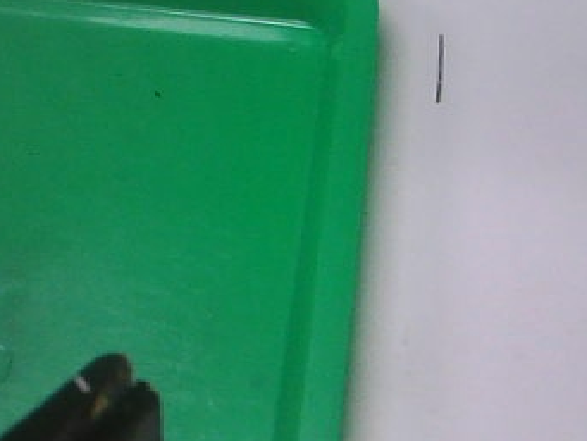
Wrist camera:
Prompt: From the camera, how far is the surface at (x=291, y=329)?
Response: Roughly 32.3 centimetres

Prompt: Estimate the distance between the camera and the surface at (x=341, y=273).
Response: Roughly 30.8 centimetres

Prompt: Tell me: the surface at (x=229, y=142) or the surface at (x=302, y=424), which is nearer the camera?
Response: The surface at (x=302, y=424)

